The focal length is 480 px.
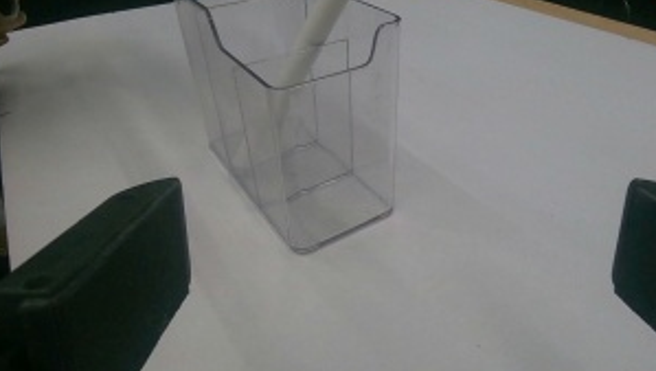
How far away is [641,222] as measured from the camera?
0.255 feet

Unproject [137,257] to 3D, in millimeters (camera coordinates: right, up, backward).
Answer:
(-28, -11, -73)

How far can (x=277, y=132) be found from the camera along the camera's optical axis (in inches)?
7.28

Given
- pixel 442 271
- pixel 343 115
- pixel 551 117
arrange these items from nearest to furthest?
pixel 343 115
pixel 442 271
pixel 551 117

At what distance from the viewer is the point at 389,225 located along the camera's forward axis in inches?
9.54

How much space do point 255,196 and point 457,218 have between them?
10.5 centimetres

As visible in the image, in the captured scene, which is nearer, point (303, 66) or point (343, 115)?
point (343, 115)

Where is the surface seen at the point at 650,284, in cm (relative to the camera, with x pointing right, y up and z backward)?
(5.4, -1.7, -7.8)

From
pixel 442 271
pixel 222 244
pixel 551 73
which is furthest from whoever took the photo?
pixel 551 73

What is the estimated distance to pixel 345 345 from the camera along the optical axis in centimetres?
18.8

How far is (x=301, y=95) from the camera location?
17.9 centimetres

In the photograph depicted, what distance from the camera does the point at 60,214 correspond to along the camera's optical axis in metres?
0.265

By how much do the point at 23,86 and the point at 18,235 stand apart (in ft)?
0.695

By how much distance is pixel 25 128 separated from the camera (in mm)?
345

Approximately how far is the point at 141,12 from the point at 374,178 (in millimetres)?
458

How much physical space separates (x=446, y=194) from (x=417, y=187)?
0.016 meters

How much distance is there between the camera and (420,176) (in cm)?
27.4

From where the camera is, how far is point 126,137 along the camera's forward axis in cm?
32.8

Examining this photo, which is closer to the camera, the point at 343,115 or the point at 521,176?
the point at 343,115

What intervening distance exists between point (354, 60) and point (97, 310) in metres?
0.179

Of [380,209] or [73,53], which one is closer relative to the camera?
[380,209]

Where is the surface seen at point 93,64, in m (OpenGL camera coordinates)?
(-0.213, 0.110, -0.437)

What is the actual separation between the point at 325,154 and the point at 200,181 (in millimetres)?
109
